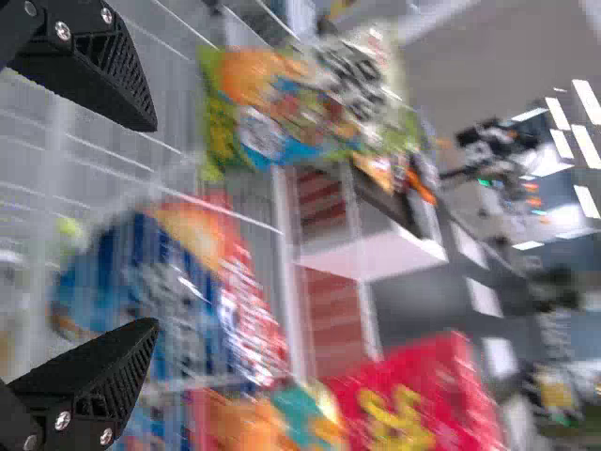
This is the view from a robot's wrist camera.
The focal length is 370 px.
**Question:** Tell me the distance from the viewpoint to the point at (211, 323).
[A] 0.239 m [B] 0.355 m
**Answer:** [B] 0.355 m

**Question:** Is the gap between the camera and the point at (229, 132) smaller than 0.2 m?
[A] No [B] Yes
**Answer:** [A] No

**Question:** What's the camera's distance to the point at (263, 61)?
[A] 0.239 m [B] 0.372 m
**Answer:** [B] 0.372 m

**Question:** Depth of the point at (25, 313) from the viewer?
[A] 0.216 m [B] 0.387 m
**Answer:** [A] 0.216 m

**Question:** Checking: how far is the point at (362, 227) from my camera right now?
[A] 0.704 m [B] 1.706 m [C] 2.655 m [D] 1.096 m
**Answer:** [B] 1.706 m

